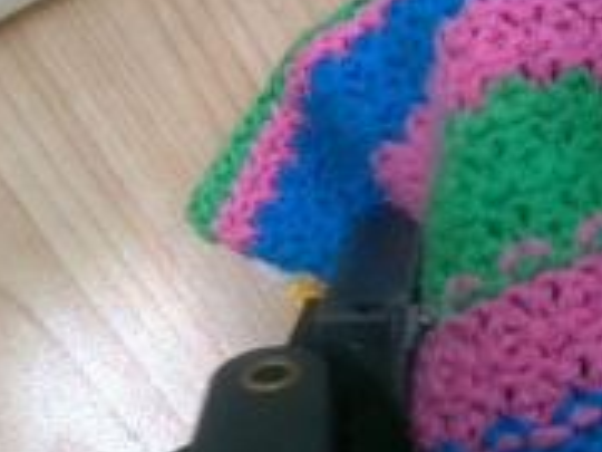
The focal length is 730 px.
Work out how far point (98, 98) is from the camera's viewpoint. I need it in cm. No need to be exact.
about 14 cm
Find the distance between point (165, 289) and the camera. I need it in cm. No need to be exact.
about 13 cm
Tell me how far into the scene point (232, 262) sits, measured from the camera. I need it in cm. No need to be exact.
about 13 cm
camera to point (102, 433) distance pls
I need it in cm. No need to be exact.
about 13 cm
